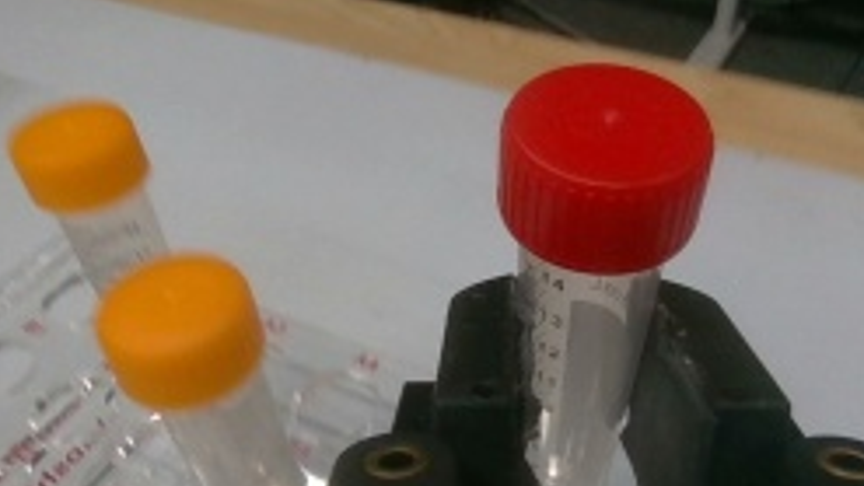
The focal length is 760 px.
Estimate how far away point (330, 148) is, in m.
0.336
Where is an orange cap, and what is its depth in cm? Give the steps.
Location: (180, 337)
Edge pixels: (110, 359), (253, 302)
Size in the image = √((253 - 110)² + (359 - 302)²) = 154 px
True size ≈ 1.9 cm
Depth = focal length × true size / size in the image = 760 × 1.9 / 154 = 9.4 cm
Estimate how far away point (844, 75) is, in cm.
157.3
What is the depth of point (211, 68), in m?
0.386
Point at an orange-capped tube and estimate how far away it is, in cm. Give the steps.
Location: (78, 155)
Edge pixels: (57, 211), (145, 154)
Size in the image = √((145 - 57)² + (211 - 154)²) = 105 px
True size ≈ 1.8 cm
Depth = focal length × true size / size in the image = 760 × 1.8 / 105 = 13.0 cm
